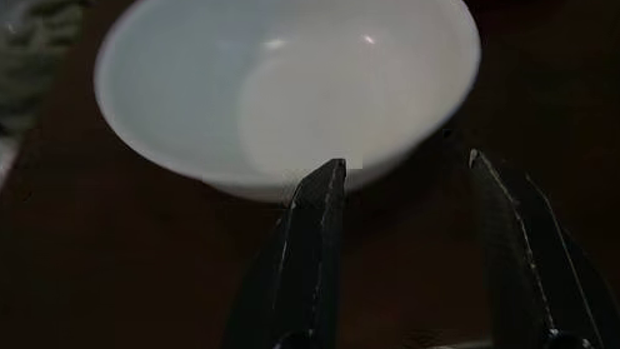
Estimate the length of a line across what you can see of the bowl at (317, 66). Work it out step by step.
Physical size ~ 15.3 cm
Opposite edges: (99, 103), (478, 39)
Size in the image = sqrt((478 - 99)**2 + (103 - 39)**2) = 384 px
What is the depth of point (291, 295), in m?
0.069
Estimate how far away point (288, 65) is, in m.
0.265
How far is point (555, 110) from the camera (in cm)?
24.3
